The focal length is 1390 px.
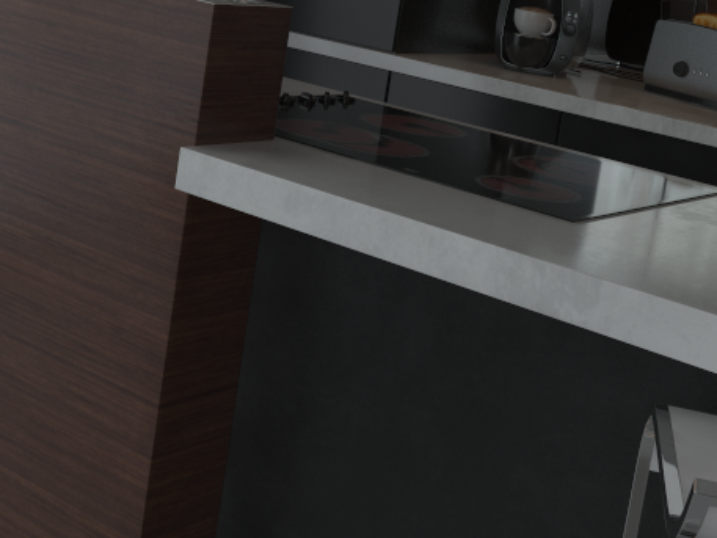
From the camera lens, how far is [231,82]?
6.46 ft

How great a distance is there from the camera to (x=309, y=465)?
2.12 meters

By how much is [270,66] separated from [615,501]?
30.1 inches

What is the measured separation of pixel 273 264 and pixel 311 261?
0.07m

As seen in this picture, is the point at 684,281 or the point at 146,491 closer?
the point at 684,281

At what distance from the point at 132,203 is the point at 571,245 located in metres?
0.67

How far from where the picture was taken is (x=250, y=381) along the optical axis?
217cm

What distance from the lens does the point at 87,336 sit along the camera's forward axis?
212 centimetres

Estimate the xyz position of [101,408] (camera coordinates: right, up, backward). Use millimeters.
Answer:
(-388, -209, -2117)

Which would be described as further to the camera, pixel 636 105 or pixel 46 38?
pixel 636 105

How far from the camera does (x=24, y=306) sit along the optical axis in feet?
7.21

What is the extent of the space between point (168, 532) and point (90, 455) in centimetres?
16

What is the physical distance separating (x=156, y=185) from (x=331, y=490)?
52 cm

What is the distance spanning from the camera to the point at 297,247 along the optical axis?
6.84ft

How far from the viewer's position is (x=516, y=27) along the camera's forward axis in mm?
3554

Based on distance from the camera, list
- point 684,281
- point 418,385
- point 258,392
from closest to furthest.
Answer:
point 684,281 → point 418,385 → point 258,392

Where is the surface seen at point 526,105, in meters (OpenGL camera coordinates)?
(0.40, 0.39, -3.35)

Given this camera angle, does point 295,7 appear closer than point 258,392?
No

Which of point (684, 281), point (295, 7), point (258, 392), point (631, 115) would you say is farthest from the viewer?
point (295, 7)

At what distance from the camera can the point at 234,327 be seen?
2136mm

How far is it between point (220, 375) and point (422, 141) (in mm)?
497

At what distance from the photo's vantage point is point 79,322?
2126mm

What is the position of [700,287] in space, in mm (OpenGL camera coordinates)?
(382, -18, -1606)
